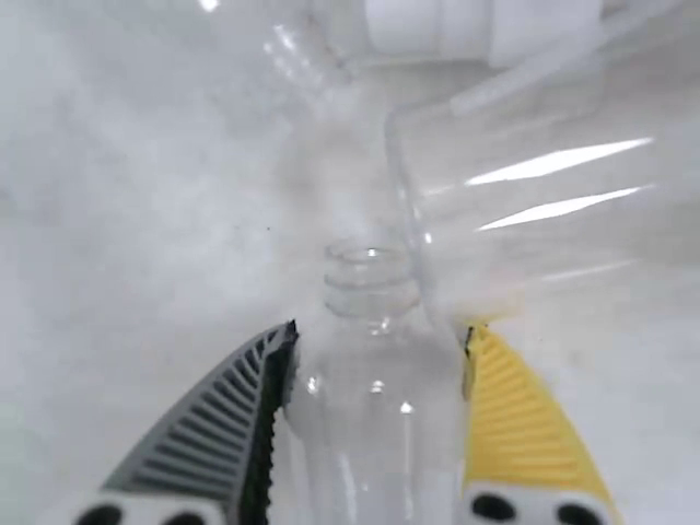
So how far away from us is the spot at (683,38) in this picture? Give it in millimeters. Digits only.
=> 102
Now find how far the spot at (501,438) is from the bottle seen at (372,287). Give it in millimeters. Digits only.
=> 43
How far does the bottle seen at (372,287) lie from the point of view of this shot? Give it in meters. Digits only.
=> 0.117
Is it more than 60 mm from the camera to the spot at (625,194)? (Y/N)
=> Y.
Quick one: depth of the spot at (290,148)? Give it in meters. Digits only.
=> 0.117
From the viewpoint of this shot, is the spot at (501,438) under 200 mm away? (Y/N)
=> Y.
